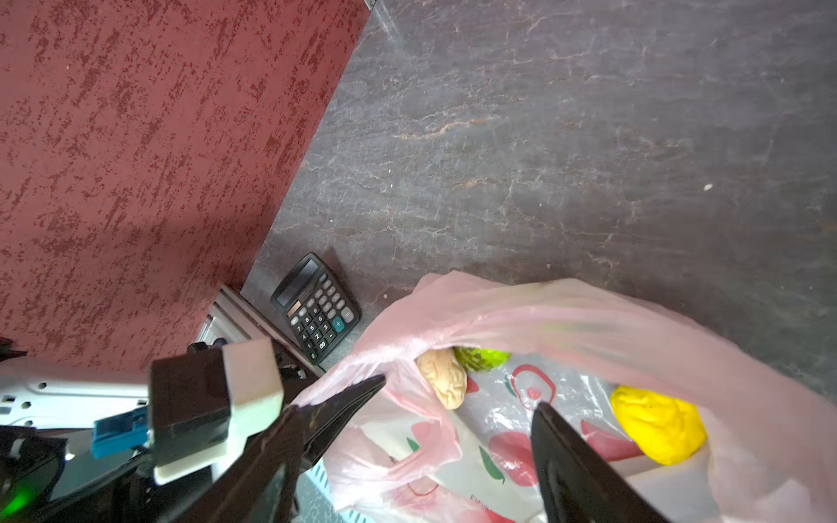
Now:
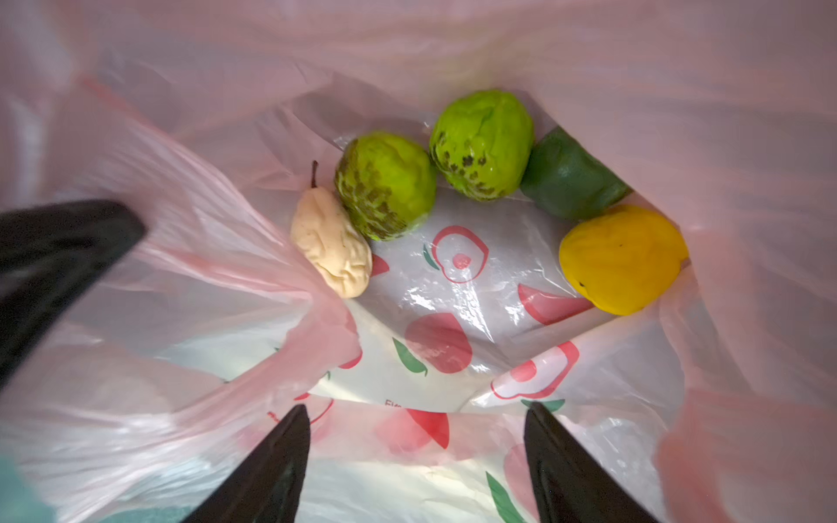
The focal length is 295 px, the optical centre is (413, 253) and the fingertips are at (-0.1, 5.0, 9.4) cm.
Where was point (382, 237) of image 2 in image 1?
[475, 370]
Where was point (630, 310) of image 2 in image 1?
[671, 462]
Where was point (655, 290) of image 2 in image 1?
[685, 448]
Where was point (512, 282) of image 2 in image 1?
[576, 417]
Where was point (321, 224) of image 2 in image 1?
[437, 357]
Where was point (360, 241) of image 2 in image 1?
[460, 369]
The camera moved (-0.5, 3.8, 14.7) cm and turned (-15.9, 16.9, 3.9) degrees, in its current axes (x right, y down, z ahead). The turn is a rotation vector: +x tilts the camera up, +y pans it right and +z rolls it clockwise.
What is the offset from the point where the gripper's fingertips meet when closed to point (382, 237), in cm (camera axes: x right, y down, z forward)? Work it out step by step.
In image 1: (475, 370)
Lens distortion: small, but non-square pixels can throw off triangulation
Depth by eye ≈ 23.0 cm
Right of the camera = (x − centre x) × depth ÷ focal length = (382 − 413) × 23.0 ÷ 295 = -2.4 cm
Down from the camera = (y − centre y) × depth ÷ focal length = (237 − 253) × 23.0 ÷ 295 = -1.2 cm
From the fingertips = (right, down, depth) − fingertips = (-2.4, -1.2, 23.0) − (-0.1, 5.0, 9.4) = (-2.3, -6.2, 13.6) cm
Between the fingers? no
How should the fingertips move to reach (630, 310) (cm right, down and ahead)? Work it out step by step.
In image 1: (671, 462)
Lens distortion: small
With the camera's turn undone = (671, 462) rotated by (15.9, -16.9, -3.9) degrees = (534, 324)
Disparity in x = 534 − 630 = -96 px
Pixels from centre = 534 − 413 = 121 px
Depth = (focal length × move right − pixels from centre × move ahead) ÷ disparity = (295 × (-0.5) − 121 × 14.7) ÷ (-96) = (-147.5 − 1778.7) ÷ (-96) = -1926.2 ÷ (-96) = 20.1 cm
Right of the camera ≈ 14.9 cm
Down from the camera ≈ 3.7 cm
From the fingertips = (right, down, depth) − fingertips = (14.9, 3.7, 20.1) − (-0.1, 5.0, 9.4) = (15.0, -1.3, 10.7) cm
Between the fingers? no
